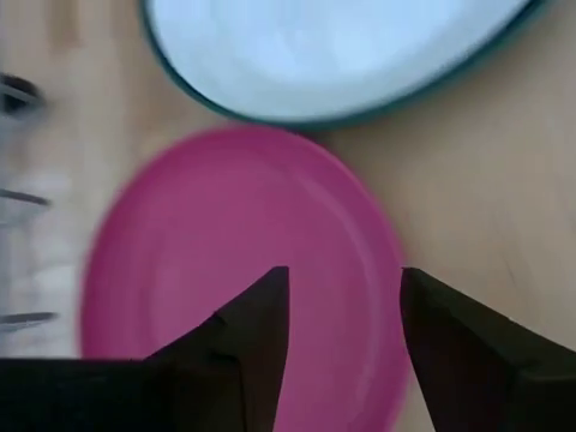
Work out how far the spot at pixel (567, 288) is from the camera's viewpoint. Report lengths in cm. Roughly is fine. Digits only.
16
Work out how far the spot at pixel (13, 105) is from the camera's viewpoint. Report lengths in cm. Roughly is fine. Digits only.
31
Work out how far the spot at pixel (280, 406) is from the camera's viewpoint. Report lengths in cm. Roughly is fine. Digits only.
20
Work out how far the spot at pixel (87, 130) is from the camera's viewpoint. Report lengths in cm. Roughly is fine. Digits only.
30
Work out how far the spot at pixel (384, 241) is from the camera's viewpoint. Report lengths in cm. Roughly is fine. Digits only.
18
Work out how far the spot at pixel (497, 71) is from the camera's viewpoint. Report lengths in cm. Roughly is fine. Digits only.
18
